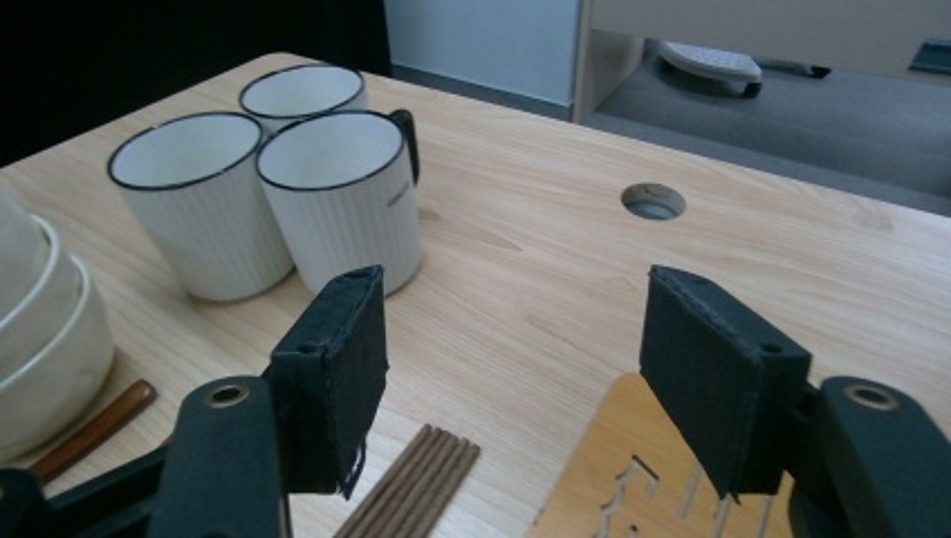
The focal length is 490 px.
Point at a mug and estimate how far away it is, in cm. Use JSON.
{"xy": [337, 162], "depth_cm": 32.3}
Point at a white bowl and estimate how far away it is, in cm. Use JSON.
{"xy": [48, 393], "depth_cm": 22.9}
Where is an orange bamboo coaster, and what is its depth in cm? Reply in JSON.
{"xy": [620, 496], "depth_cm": 22.3}
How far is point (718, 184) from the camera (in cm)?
39.5
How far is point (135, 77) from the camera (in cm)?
128.9
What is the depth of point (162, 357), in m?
0.295
